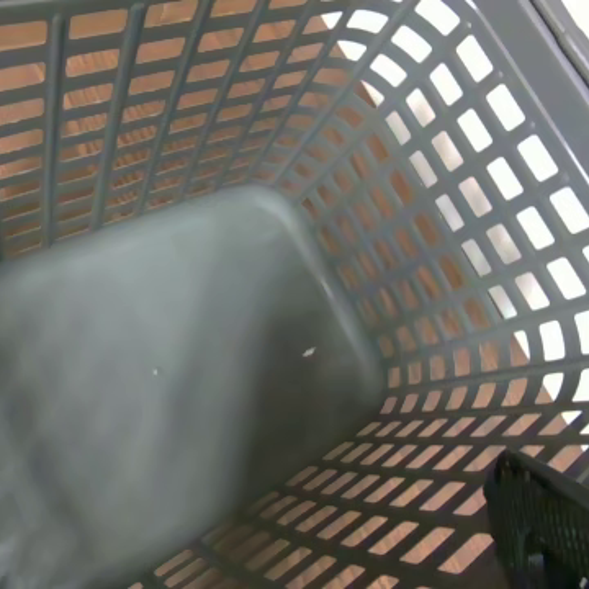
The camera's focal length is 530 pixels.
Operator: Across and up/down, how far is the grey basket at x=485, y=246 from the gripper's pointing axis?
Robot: right by 173 mm, down by 54 mm
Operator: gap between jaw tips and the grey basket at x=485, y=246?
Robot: 319 mm
